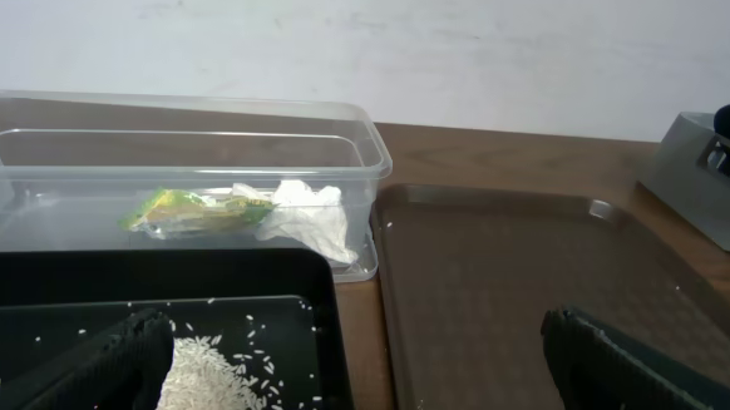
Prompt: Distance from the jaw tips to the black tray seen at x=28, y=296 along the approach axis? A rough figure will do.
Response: Roughly 14 centimetres.

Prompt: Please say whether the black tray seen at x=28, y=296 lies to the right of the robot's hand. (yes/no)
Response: no

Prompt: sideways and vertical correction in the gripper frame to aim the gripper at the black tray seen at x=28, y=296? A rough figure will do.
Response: 22 centimetres to the left, 12 centimetres down.

